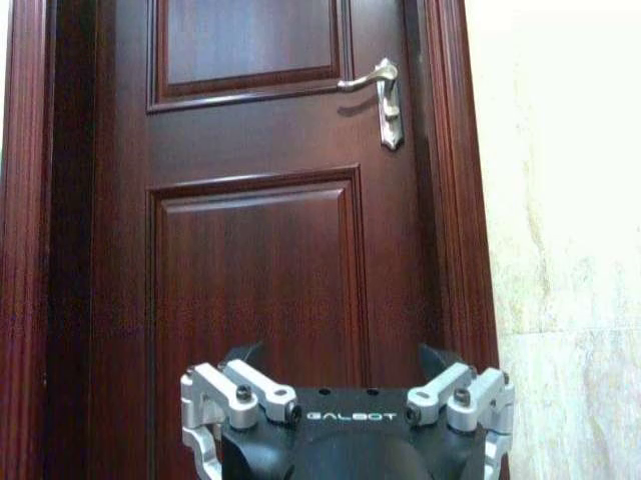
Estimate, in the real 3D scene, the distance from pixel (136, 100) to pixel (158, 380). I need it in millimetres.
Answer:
Roughly 456 millimetres.
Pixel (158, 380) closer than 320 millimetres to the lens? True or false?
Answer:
False
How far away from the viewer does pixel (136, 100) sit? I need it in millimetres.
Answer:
About 713 millimetres from the camera.
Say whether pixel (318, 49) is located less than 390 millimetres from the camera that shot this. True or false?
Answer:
False
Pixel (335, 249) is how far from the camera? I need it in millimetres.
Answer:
659 millimetres from the camera.
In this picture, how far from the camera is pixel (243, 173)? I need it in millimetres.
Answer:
Estimated at 683 millimetres.
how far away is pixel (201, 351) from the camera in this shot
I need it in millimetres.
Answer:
About 658 millimetres from the camera.
